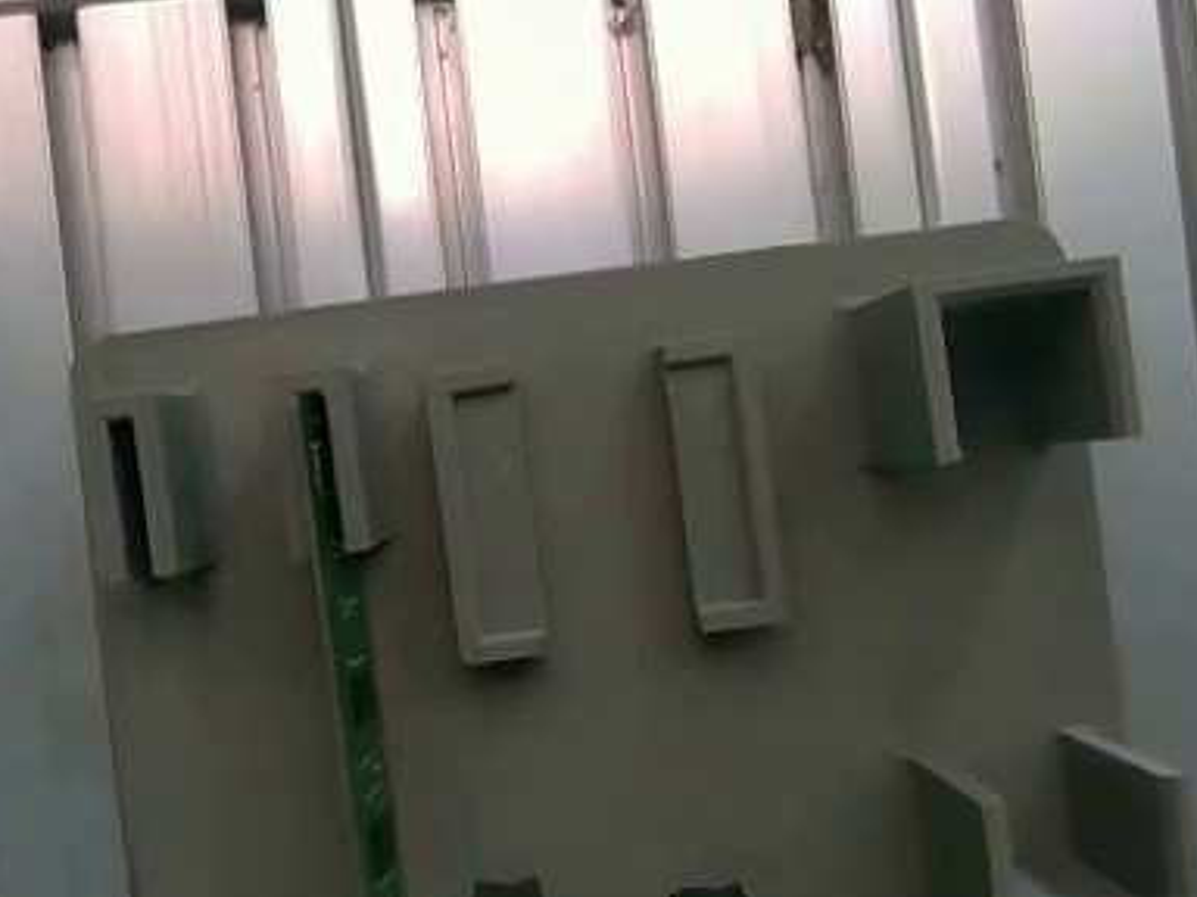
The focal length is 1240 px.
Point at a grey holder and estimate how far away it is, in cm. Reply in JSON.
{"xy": [1014, 359], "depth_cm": 25.1}
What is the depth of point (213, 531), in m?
0.25
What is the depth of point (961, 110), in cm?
26.4
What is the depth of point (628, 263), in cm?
26.1
